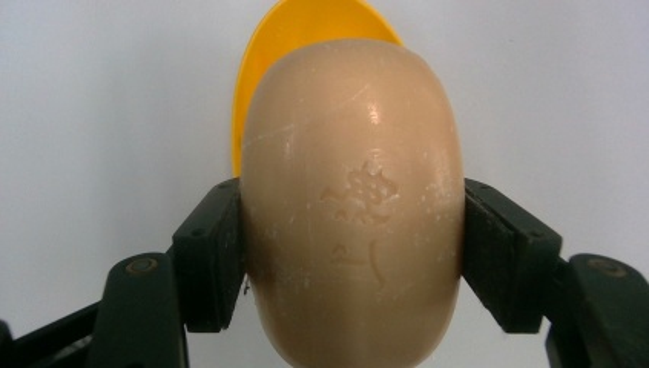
[request] which of the yellow dish at (306, 31) and the beige oval soap bar at (350, 200) does the camera see from farther away
[reply] The yellow dish.
[request] In terms of depth, which comes first from the camera: the surface at (16, 183) or the surface at (315, 155)?
[reply] The surface at (315, 155).
[request] From this vantage point, how far off is the surface at (138, 144)?
[reply] 6.8 inches.
[request] Compared with the surface at (309, 154), is the surface at (25, 302) closer to the camera? Reply YES or NO.
[reply] NO.
